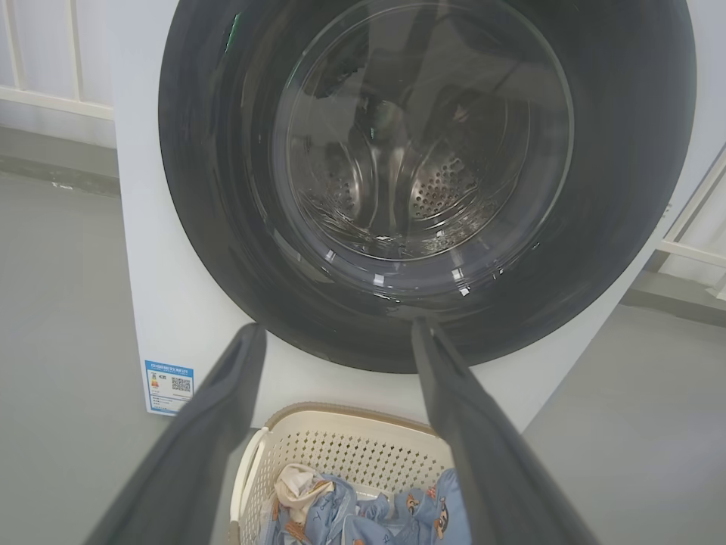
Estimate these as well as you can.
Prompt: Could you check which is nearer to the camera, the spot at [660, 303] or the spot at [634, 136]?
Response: The spot at [634, 136]

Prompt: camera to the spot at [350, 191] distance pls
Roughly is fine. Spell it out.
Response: Forty-four centimetres

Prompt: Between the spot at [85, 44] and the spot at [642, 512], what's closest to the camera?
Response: The spot at [642, 512]

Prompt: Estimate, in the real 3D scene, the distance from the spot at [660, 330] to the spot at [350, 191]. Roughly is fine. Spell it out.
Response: One hundred forty-two centimetres

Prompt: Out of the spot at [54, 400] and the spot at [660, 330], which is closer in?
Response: The spot at [54, 400]

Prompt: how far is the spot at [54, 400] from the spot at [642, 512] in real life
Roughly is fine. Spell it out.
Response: One hundred three centimetres

